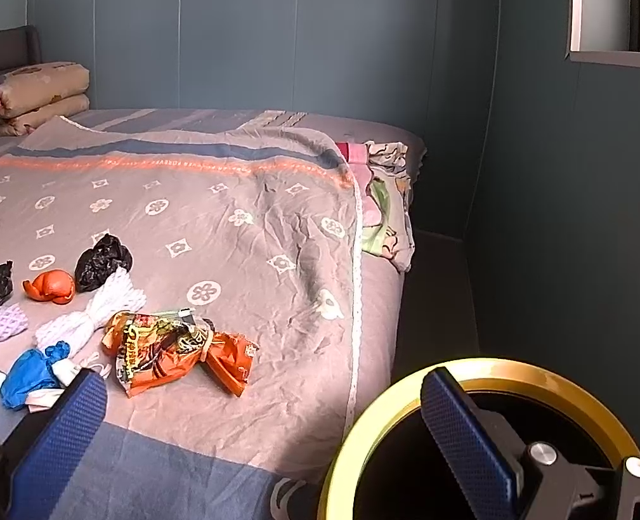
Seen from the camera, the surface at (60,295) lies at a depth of 0.4 m.
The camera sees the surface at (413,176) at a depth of 1.3 m.
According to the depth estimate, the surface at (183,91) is 1.7 m from the camera.
